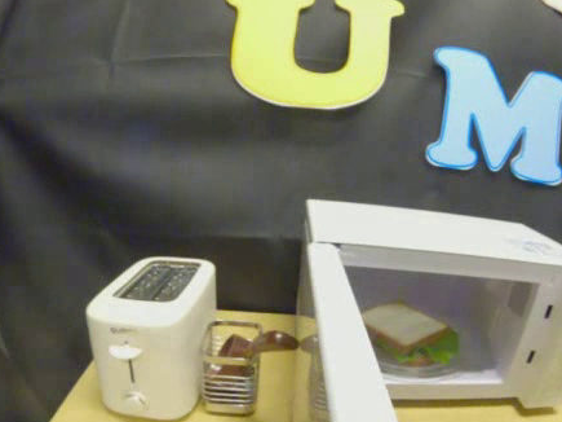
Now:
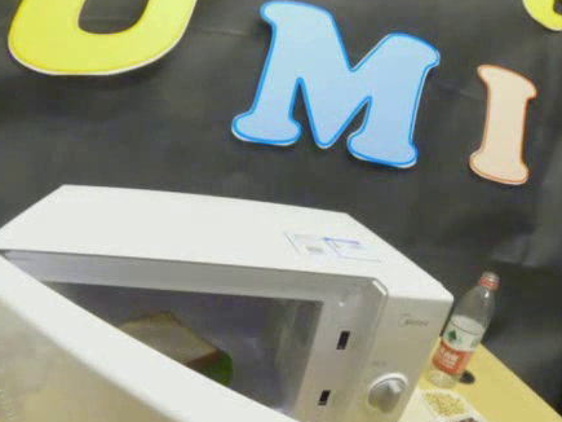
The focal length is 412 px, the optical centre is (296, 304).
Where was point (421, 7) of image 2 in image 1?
[547, 44]
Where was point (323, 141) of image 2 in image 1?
[494, 165]
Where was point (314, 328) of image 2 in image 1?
[531, 303]
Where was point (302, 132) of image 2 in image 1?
[478, 158]
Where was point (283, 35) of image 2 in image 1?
[455, 77]
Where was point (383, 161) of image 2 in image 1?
[538, 180]
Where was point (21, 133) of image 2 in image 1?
[259, 155]
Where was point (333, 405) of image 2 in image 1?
[538, 362]
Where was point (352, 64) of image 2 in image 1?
[508, 100]
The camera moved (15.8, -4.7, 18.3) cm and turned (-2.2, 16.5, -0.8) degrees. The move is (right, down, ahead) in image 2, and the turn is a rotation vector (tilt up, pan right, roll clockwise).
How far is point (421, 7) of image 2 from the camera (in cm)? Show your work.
Same point in image 1: (547, 44)
Lens distortion: too large to triangulate
Depth ≈ 60.2 cm
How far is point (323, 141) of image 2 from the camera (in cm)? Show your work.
Same point in image 1: (494, 165)
Lens distortion: too large to triangulate
Depth ≈ 68.9 cm
